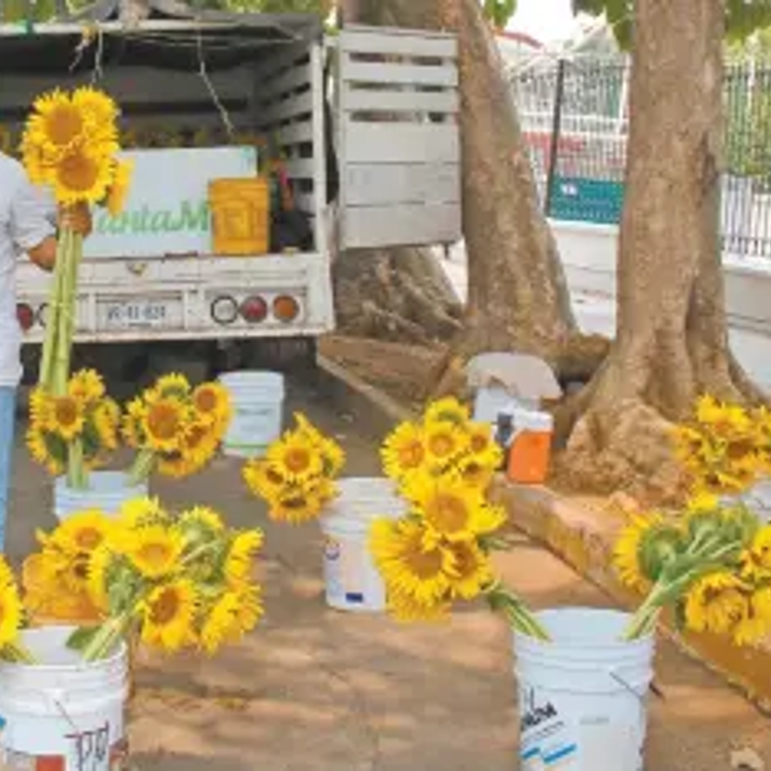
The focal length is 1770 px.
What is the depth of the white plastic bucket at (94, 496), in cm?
620.3
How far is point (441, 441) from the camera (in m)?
5.016
